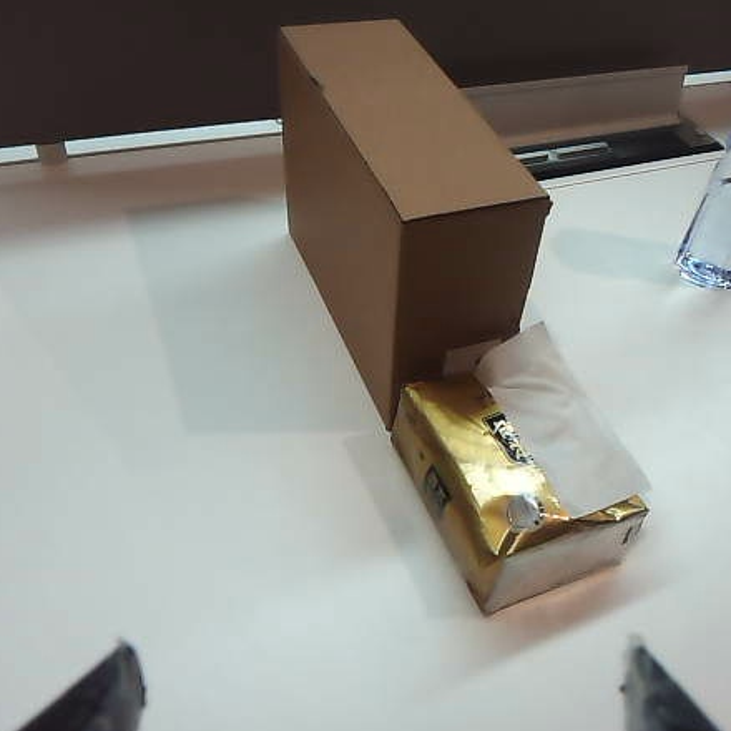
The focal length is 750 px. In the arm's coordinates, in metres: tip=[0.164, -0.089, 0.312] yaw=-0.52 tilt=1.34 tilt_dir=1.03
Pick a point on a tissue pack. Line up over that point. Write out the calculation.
Tissue pack: at (519, 545)
Where the gripper would land: below the image
Error right in the image ≈ 0.062 m
Error up in the image ≈ 0.189 m
Image right, in the arm's axes = (cos(yaw), sin(yaw)) = (cos(-0.52), sin(-0.52)) = (0.868, -0.497)
Image up, in the arm's axes = (-sin(yaw), cos(yaw)) = (0.497, 0.868)
Move = error right × image right + error up × image up = 0.062 × (0.868, -0.497) + 0.189 × (0.497, 0.868) = (0.148, 0.133) m
Target = tip + move = (0.164, -0.089) + (0.148, 0.133) = (0.312, 0.044) m
Distance to move = √(0.148² + 0.133²) = 0.199 m
Lined up already (within 0.02 m)? 0.199 ≥ 0.02, so no
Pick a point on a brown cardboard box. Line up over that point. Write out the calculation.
Brown cardboard box: at (416, 216)
Where the gripper would land: below the image
Error right in the image ≈ -0.005 m
Error up in the image ≈ 0.300 m
Image right, in the arm's axes = (cos(yaw), sin(yaw)) = (cos(-0.52), sin(-0.52)) = (0.868, -0.497)
Image up, in the arm's axes = (-sin(yaw), cos(yaw)) = (0.497, 0.868)
Move = error right × image right + error up × image up = -0.005 × (0.868, -0.497) + 0.300 × (0.497, 0.868) = (0.145, 0.263) m
Target = tip + move = (0.164, -0.089) + (0.145, 0.263) = (0.309, 0.174) m
Distance to move = √(0.145² + 0.263²) = 0.300 m
Lined up already (within 0.02 m)? 0.300 ≥ 0.02, so no
